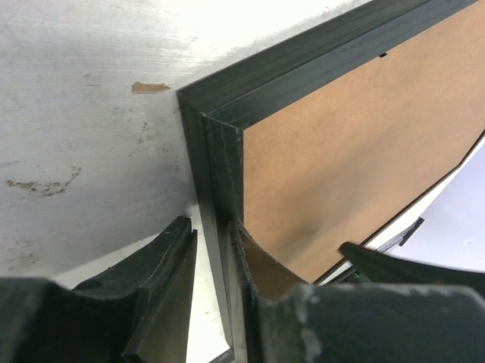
I need to move sideways to line up with the small brown chip, and the move is 1.6 centimeters to the left.
